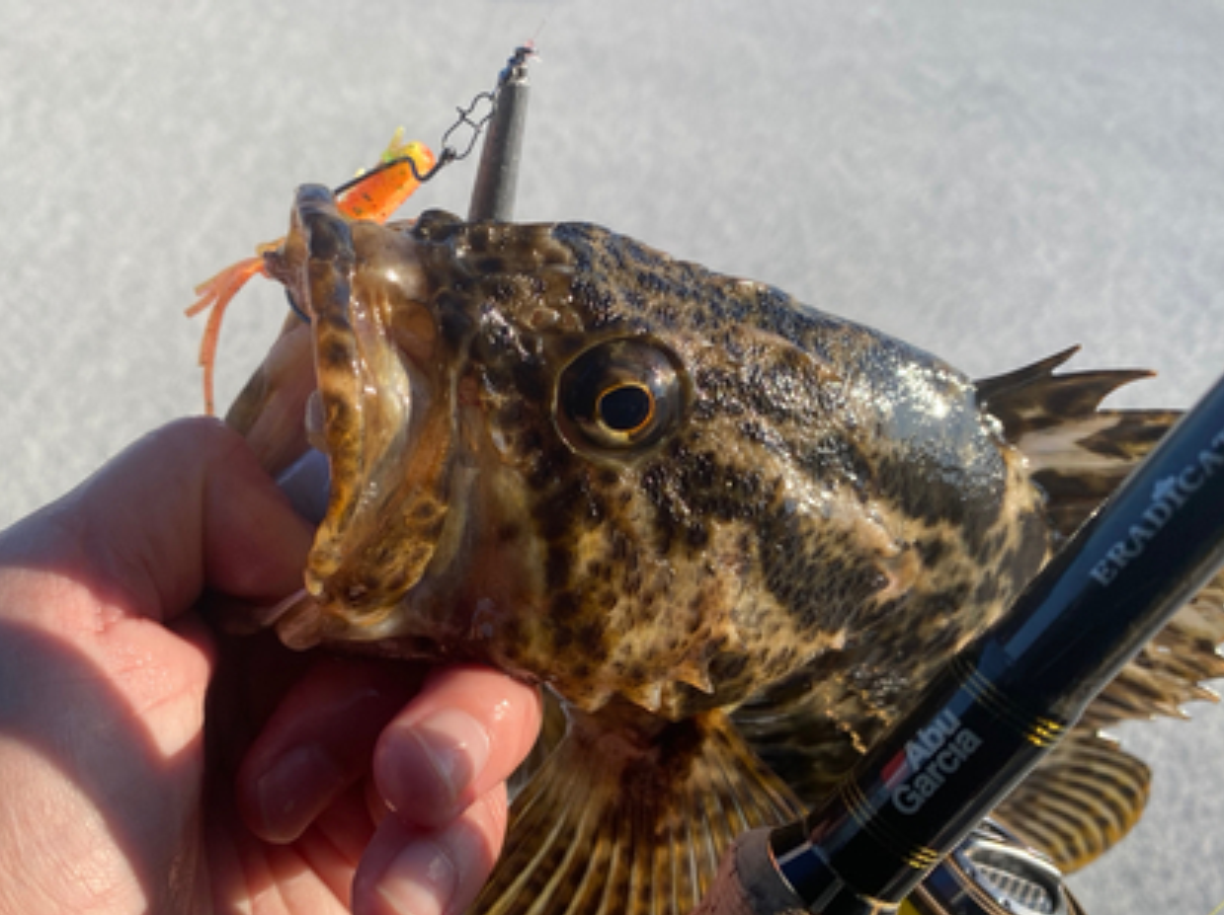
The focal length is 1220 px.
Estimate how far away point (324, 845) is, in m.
0.156
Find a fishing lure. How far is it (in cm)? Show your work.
Position in the image: (351, 202)
Edges: (200, 344), (425, 146)
Size in pixels = √((425 − 200)² + (344 − 146)²) = 300 px
Real size ≈ 4.5 cm
Distance from the camera = focal length × real size / size in pixels = 1220 × 4.5 / 300 = 18.3 cm
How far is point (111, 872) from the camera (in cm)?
12.5
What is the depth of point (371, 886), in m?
0.121
